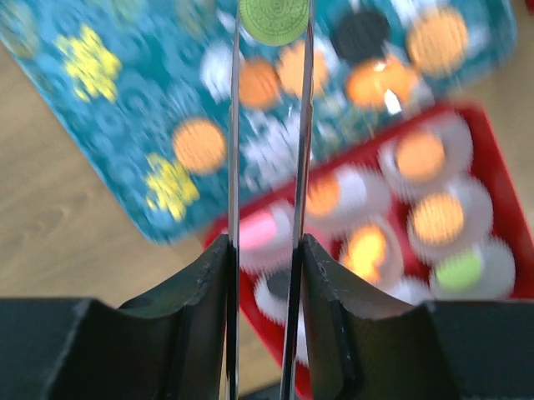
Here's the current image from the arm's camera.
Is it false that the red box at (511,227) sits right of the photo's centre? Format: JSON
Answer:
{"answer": "no"}
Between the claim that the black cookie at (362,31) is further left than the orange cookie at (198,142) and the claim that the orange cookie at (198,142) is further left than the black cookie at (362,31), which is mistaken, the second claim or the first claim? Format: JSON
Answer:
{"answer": "the first claim"}
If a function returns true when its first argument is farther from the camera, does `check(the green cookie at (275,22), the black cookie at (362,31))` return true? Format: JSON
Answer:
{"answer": "no"}
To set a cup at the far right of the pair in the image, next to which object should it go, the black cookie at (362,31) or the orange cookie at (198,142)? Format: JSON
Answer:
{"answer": "the black cookie"}
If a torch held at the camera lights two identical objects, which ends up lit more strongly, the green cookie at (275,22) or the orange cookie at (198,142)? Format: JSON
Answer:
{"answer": "the green cookie"}
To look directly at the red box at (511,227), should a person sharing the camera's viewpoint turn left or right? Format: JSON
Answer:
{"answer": "right"}
